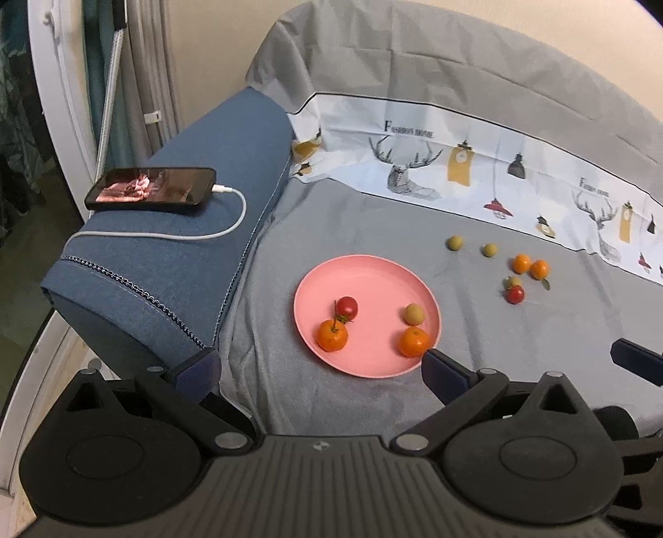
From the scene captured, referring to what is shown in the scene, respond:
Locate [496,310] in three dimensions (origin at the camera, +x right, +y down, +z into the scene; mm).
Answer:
(282, 54, 446)

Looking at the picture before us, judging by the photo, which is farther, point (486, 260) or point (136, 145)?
point (136, 145)

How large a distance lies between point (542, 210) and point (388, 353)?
0.621 metres

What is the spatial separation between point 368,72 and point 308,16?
20.8 centimetres

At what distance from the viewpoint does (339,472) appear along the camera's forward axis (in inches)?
2.01

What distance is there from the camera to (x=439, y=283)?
48.1 centimetres

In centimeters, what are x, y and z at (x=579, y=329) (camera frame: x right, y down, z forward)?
(47.4, 9.8, 41.9)

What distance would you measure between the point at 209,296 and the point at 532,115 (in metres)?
0.849

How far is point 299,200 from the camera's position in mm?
585

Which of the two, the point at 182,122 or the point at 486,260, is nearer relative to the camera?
the point at 486,260

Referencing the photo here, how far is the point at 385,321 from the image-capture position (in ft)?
1.362

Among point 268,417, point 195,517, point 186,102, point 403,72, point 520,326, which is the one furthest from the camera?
point 186,102

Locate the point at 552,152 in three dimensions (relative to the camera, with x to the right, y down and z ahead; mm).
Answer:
(628, -341, 623)

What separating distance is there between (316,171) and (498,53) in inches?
22.35

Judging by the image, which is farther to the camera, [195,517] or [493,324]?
[493,324]

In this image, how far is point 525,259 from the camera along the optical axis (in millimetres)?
497

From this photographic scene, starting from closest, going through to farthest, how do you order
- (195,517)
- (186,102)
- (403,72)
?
(195,517), (403,72), (186,102)

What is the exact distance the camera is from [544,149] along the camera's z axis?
625mm

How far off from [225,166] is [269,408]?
326mm

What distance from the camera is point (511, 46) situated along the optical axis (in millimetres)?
500

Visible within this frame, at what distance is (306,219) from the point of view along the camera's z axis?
1.762 ft

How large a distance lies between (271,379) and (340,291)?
164 mm

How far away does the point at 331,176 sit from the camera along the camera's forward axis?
65.5cm
